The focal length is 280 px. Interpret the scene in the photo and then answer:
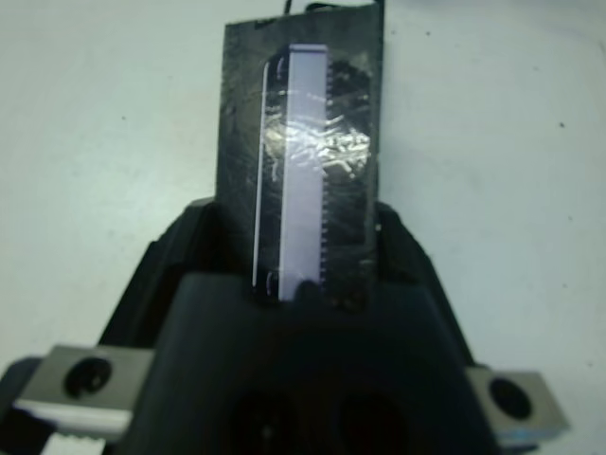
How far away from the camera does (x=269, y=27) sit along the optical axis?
0.310ft

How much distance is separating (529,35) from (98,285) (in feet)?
0.828

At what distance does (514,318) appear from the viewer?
11.1 cm

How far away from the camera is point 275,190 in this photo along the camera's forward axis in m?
0.090

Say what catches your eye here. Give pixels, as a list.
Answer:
- lid (303,160)

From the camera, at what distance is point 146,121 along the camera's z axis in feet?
0.409

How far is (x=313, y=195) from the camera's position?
0.285 feet

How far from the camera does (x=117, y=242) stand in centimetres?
11.0

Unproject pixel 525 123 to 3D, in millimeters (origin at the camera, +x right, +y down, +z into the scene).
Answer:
(118, -52, 136)

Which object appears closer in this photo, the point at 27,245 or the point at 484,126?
the point at 27,245

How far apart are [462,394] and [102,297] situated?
0.114 m

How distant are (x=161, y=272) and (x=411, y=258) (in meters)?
0.068

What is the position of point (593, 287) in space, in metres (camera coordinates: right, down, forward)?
(0.133, 0.026, 0.117)

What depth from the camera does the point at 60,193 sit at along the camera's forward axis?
11.4 centimetres

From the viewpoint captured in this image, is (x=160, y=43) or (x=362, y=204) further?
(x=160, y=43)

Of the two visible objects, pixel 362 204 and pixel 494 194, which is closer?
pixel 362 204

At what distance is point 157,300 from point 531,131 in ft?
0.587

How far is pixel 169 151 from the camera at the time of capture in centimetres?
12.2
